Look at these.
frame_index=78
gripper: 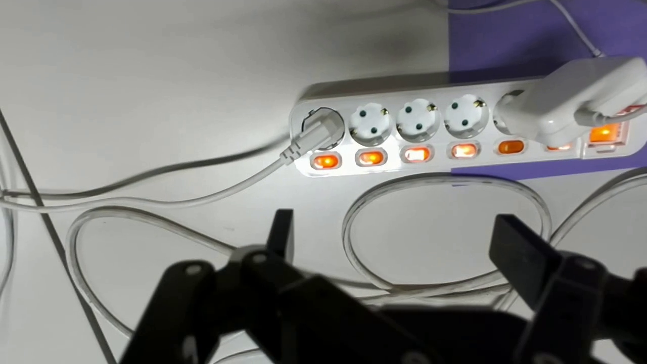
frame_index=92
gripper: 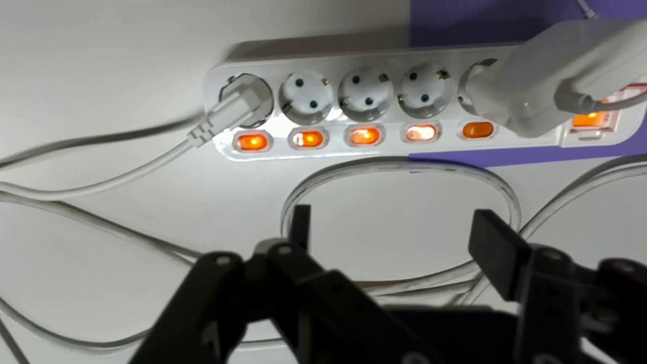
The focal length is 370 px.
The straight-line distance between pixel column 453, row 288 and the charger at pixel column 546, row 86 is 24.9 centimetres.
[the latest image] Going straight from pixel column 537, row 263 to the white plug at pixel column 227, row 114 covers 19.9 centimetres.
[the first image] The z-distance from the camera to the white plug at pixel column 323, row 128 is 31.2 centimetres.
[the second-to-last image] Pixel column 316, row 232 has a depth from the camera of 40.8 centimetres.
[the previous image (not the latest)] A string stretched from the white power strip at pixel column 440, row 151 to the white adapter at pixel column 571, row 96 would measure 11.2 centimetres.
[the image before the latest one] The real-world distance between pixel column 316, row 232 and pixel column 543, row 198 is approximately 24.2 centimetres.
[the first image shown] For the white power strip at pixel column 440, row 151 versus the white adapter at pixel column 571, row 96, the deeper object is the white power strip.
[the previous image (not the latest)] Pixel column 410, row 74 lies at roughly 35.1 centimetres from the camera.
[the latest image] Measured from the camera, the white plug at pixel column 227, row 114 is 24.7 centimetres away.
